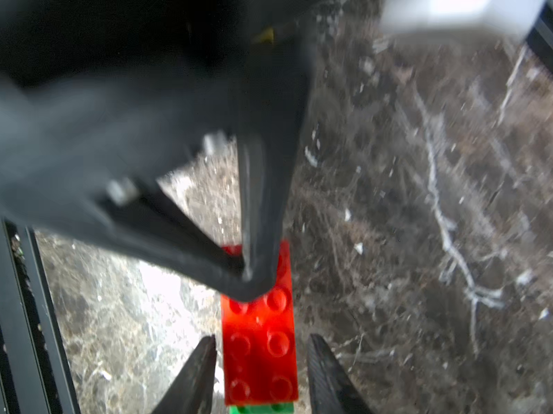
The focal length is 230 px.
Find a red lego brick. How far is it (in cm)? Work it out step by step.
Location: (257, 324)
Edge pixels: (222, 325), (293, 321)
Apparent size = sqrt((293 - 222)^2 + (325 - 321)^2) = 71 px
True size ≈ 3.0 cm
Depth = focal length * true size / apparent size = 230 * 3.0 / 71 = 9.7 cm
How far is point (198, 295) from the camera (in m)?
0.193
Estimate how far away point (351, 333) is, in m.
0.192
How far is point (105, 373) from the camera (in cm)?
18.4
